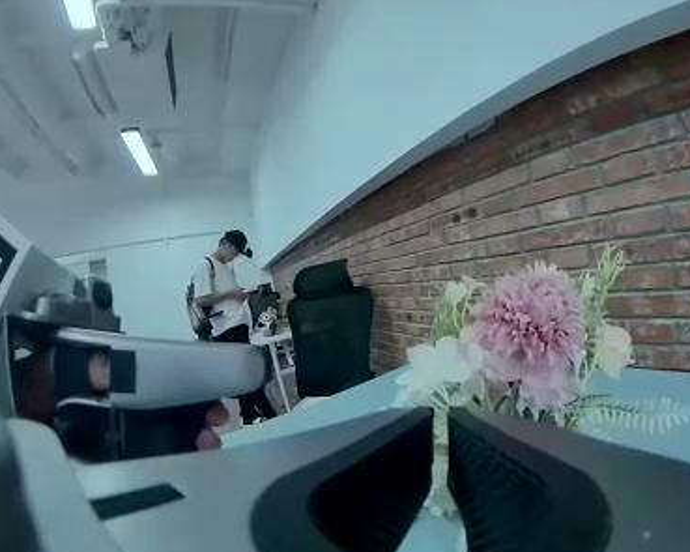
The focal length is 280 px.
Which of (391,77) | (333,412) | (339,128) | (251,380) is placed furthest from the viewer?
(339,128)

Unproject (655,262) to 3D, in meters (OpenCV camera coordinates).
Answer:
(0.585, -0.025, 0.328)

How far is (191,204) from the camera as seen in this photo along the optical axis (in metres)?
4.370

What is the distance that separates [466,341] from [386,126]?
94.9cm

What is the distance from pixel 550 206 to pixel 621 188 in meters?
0.178

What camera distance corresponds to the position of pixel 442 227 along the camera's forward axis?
0.923 meters

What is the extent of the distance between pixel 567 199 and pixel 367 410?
68.8 cm

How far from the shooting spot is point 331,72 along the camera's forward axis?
1.307 m

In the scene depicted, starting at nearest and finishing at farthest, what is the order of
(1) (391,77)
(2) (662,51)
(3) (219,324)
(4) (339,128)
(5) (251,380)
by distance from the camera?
(5) (251,380)
(2) (662,51)
(1) (391,77)
(4) (339,128)
(3) (219,324)

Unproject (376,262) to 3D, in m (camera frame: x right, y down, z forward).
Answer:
(0.154, -0.065, 1.407)

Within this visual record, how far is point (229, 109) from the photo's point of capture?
3.102 m

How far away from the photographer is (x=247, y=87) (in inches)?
108.31

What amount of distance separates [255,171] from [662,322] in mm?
4649

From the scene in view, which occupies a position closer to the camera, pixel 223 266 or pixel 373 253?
pixel 373 253

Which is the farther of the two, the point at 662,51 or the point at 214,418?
the point at 662,51

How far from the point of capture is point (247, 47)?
218.9 cm

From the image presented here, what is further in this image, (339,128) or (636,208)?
(339,128)

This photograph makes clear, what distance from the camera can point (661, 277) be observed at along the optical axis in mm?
320

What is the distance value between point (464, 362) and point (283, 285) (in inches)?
146.62

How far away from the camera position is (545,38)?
35.3 centimetres

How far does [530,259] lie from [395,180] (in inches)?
27.39

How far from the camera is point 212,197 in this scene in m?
4.464

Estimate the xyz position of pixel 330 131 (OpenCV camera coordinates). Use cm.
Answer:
(-10.5, -72.6, 138.9)
